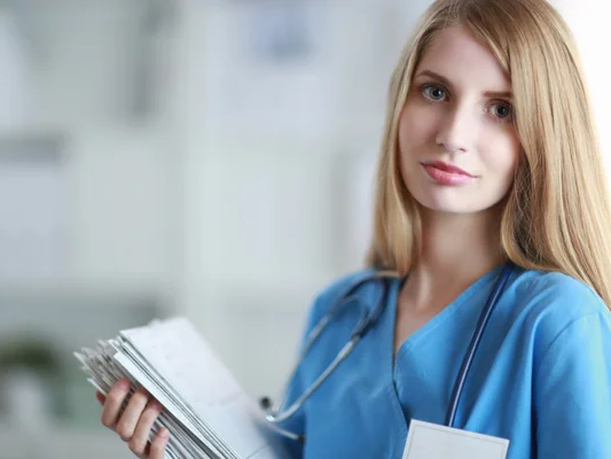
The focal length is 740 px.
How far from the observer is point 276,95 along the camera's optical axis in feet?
6.83

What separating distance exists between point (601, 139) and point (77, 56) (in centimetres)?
178

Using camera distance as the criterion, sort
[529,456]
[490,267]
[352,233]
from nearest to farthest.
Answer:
[529,456], [490,267], [352,233]

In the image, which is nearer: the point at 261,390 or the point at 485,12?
the point at 485,12

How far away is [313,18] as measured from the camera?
6.69 feet

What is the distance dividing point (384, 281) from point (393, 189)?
0.51ft

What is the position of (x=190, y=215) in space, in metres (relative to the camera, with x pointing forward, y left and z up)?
(2.13, 0.33, 0.04)

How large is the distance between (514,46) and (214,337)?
1.46 m

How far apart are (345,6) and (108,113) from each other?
0.82 m

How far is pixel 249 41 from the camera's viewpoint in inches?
82.7

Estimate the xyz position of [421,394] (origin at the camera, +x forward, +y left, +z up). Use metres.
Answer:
(0.96, -0.15, -0.21)

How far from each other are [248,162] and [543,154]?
1.29 metres

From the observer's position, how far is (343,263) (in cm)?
206

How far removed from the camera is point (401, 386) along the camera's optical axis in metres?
0.99

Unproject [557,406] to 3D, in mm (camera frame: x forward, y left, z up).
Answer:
(830, -282, -198)

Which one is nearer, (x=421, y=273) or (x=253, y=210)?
(x=421, y=273)

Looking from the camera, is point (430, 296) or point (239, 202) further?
point (239, 202)

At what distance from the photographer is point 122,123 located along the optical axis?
89.0 inches

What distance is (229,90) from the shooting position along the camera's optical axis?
6.95 ft

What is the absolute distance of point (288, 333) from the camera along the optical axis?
2.18 m

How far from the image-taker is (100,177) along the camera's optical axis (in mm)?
2213

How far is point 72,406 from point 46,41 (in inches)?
46.7

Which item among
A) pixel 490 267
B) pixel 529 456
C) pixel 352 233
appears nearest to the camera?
pixel 529 456
